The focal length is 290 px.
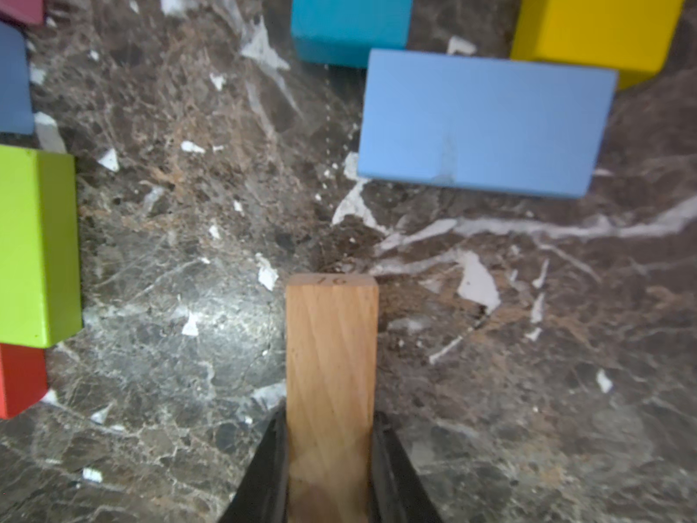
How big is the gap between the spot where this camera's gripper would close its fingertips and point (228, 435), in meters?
0.048

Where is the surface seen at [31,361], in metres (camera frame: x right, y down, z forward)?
(-0.120, 0.035, 0.102)

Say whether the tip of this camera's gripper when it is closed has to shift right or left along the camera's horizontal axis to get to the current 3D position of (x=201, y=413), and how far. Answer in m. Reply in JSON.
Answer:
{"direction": "left", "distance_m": 0.052}

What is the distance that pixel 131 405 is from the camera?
0.111m

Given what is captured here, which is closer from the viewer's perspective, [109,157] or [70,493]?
[109,157]

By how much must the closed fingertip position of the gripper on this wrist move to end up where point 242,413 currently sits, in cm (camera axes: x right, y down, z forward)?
(-3.5, 0.4, 1.7)

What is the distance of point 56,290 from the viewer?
9.2 cm

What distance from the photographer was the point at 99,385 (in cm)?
11.0

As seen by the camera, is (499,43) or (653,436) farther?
(653,436)

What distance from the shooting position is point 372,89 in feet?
0.255

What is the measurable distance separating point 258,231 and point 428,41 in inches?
2.96

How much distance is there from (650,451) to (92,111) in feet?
0.729

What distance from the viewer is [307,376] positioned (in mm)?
76

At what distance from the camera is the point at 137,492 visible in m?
0.119

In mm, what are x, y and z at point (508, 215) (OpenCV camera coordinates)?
(50, -14, 97)

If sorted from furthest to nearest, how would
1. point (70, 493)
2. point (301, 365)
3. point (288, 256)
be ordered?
point (70, 493) → point (288, 256) → point (301, 365)

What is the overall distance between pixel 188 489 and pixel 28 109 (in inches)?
5.70

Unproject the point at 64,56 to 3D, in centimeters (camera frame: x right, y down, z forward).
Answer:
(-9.2, -6.2, 8.8)

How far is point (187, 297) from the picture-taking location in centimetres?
10.3

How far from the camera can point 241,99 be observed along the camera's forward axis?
0.297 ft

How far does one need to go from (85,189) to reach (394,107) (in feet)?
0.348

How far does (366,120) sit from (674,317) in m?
0.116

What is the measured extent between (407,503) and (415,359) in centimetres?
4.9

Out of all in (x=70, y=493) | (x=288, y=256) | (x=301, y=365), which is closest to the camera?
(x=301, y=365)

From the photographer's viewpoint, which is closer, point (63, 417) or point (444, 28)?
point (444, 28)

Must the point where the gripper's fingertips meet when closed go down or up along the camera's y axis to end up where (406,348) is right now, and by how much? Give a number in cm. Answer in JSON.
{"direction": "up", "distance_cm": 2.2}

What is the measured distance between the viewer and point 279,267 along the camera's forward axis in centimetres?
10.0
